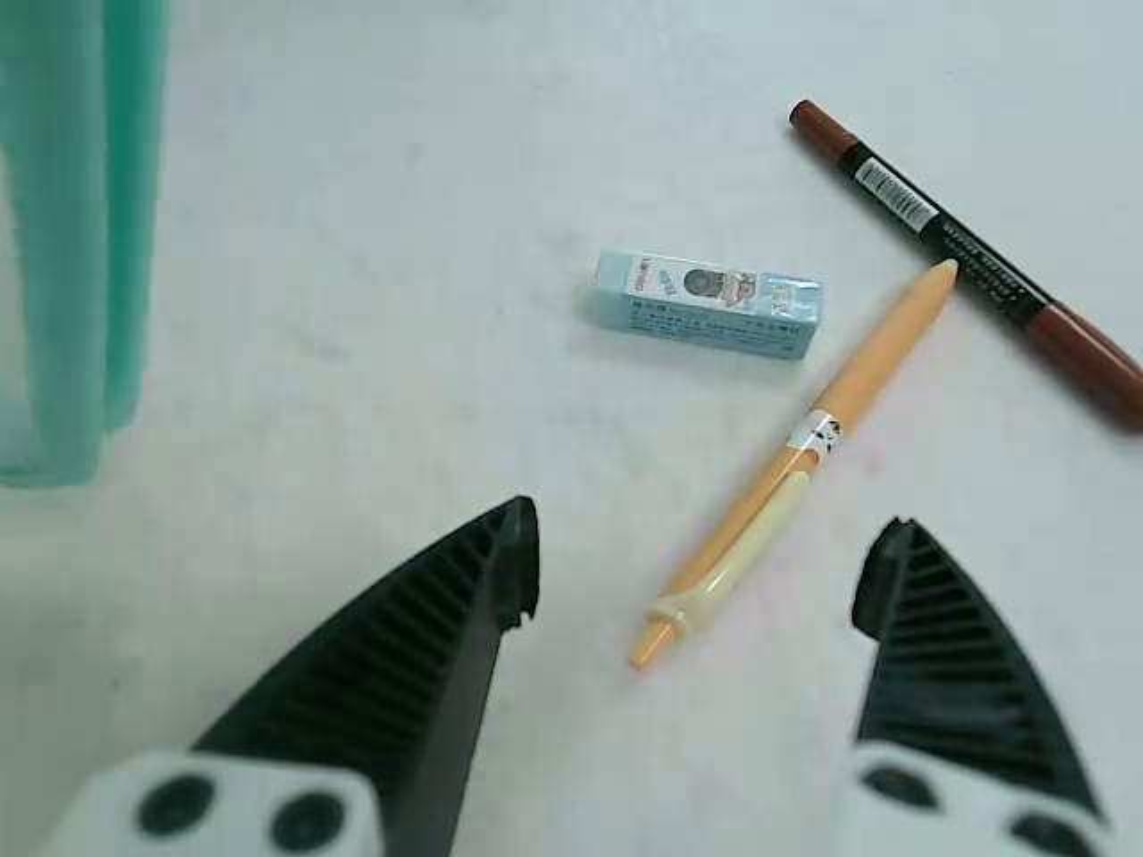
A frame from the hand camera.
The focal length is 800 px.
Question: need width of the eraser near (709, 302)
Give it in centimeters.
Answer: Approximately 2.0 cm.

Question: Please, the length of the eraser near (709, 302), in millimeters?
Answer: Approximately 55 mm.

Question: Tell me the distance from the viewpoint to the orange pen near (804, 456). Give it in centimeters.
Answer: Approximately 18.1 cm.

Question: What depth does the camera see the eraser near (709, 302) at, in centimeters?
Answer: Approximately 19.4 cm.

